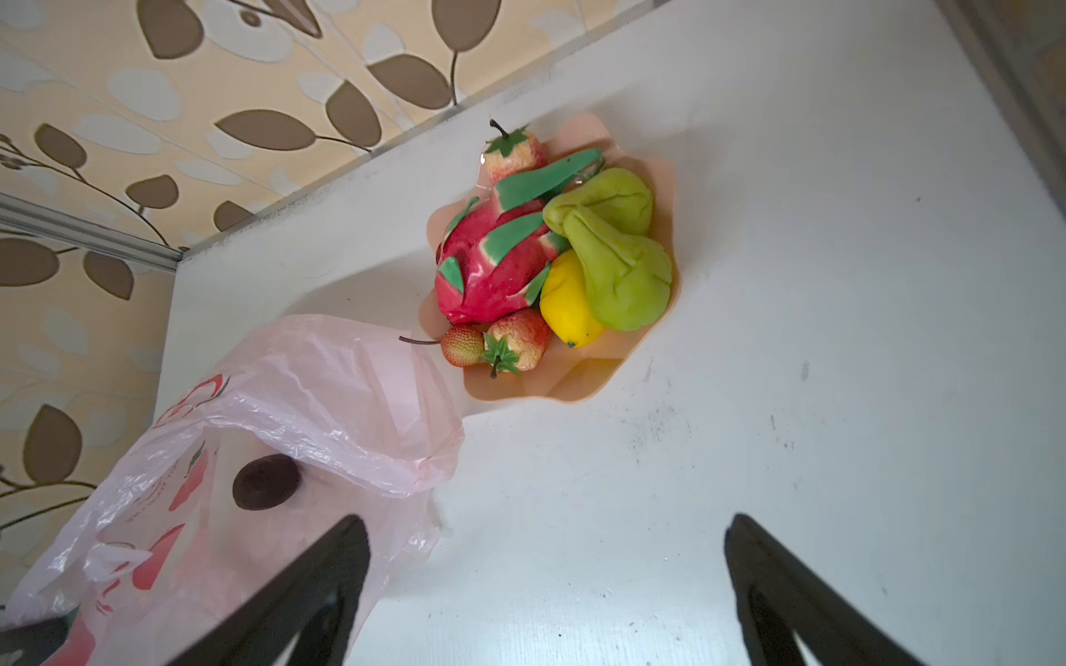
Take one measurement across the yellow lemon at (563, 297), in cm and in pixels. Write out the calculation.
Actual size ≈ 7.0 cm
Opposite edges: (551, 264), (583, 346)
Size in the image = √((583 - 551)² + (346 - 264)²) = 88 px
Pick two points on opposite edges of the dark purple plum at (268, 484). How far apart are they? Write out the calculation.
Actual size ≈ 5.5 cm
Opposite edges: (257, 459), (277, 505)
Size in the image = √((277 - 257)² + (505 - 459)²) = 50 px
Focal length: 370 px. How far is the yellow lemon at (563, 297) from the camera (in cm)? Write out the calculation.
Depth = focal length × actual size / size in the image = 370 × 7.0 / 88 = 29.4 cm
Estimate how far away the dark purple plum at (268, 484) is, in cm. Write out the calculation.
Depth = focal length × actual size / size in the image = 370 × 5.5 / 50 = 40.7 cm
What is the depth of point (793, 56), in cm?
34.1
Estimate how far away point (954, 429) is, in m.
0.244
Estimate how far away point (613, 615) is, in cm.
29.9
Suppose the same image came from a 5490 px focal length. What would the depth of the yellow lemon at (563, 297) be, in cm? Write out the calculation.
Depth = focal length × actual size / size in the image = 5490 × 7.0 / 88 = 436.7 cm
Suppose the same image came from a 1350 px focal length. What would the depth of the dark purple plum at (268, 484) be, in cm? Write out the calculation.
Depth = focal length × actual size / size in the image = 1350 × 5.5 / 50 = 148.5 cm
